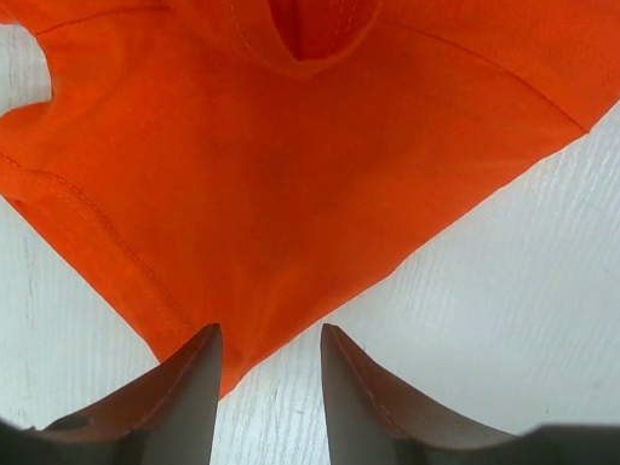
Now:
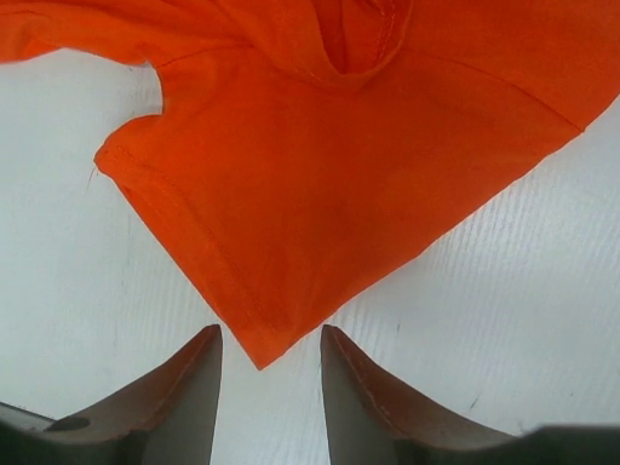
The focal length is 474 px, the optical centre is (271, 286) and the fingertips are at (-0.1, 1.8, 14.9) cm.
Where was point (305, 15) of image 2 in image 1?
out of view
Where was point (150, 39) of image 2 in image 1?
out of view
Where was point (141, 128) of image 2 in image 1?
[24, 123]
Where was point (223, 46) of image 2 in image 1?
[128, 8]
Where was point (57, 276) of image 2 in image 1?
out of view
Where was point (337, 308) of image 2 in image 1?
[294, 335]
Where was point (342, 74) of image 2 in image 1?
[297, 59]
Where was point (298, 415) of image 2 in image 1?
[253, 448]
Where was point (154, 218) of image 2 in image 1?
[59, 237]
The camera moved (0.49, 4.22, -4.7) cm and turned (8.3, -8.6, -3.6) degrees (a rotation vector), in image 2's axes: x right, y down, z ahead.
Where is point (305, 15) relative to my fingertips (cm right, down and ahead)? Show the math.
In image 1: out of view, so can't triangulate
Estimated depth ~ 21.1 cm
Right of the camera = (x - centre x) * depth / focal length = (305 - 271) * 21.1 / 474 = 1.5 cm
Down from the camera = (y - centre y) * depth / focal length = (15 - 286) * 21.1 / 474 = -12.1 cm
Offset = (right, down, depth) - fingertips = (1.5, -12.1, 21.1) - (-0.1, 1.8, 14.9) = (1.6, -13.9, 6.2) cm
Would closing now pinch that exact spot? no
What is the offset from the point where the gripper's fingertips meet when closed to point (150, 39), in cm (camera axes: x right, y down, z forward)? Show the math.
In image 1: out of view, so can't triangulate
Estimated depth ~ 23.5 cm
Right of the camera ~ -6.0 cm
Down from the camera ~ -12.4 cm
Offset = (right, down, depth) - fingertips = (-6.0, -12.4, 23.5) - (-0.1, 1.8, 14.9) = (-5.9, -14.2, 8.6) cm
Would closing now pinch that exact spot? no
